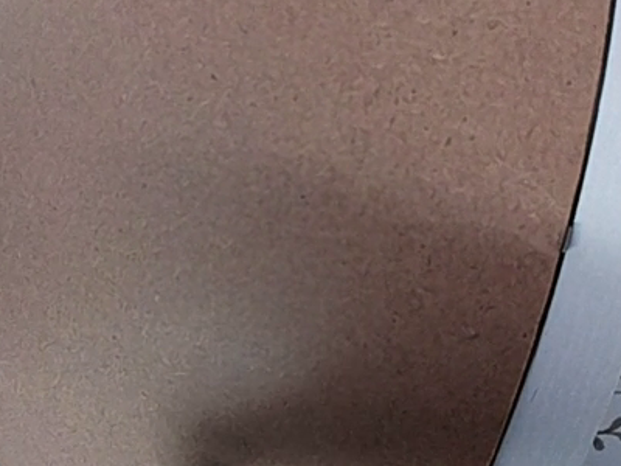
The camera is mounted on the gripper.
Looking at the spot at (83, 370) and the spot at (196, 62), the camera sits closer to the spot at (196, 62).
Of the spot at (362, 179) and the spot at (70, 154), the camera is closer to the spot at (362, 179).
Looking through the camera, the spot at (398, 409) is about 0.085 metres away.
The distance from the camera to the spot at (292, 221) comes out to 0.091 metres.
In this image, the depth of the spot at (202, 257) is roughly 0.100 metres.
